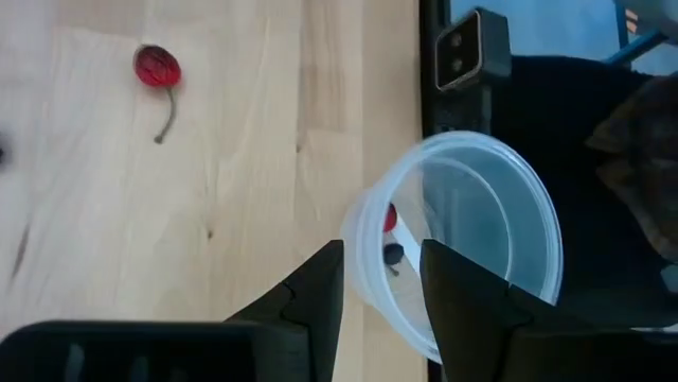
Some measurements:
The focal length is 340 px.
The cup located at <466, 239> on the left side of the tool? no
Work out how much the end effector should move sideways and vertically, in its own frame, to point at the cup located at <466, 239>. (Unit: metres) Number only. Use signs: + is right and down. [+0.078, +0.058]
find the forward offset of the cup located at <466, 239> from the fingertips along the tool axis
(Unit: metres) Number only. 0.123
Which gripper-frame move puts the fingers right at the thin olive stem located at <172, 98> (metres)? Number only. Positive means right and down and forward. [-0.109, -0.040, +0.108]
